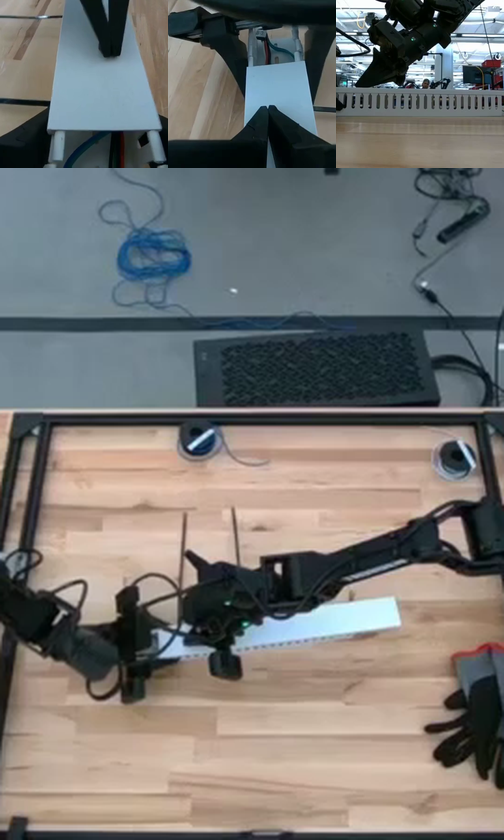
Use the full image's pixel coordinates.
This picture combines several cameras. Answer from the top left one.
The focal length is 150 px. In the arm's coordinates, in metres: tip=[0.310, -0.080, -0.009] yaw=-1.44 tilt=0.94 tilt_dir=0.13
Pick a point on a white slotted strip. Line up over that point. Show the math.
White slotted strip: pixel (102, 88)
Going straight down, the gripper lands at: (96, 111)
Error right in the picture ≈ 0.001 m
Error up in the picture ≈ 0.002 m
Picture right, in the arm's axes = (cos(yaw), sin(yaw)) = (cos(-1.44), sin(-1.44)) = (0.130, -0.991)
Picture up, in the arm's axes = (-sin(yaw), cos(yaw)) = (0.991, 0.130)
Move = error right × picture right + error up × picture up = 0.001 × (0.130, -0.991) + 0.002 × (0.991, 0.130) = (0.002, -0.001) m
Target = tip + move = (0.310, -0.080) + (0.002, -0.001) = (0.312, -0.081) m
Length of the move = √(0.002² + (-0.001)²) = 0.002 m
Lined up to begin with (within 0.02 m)? 0.002 < 0.02, so yes
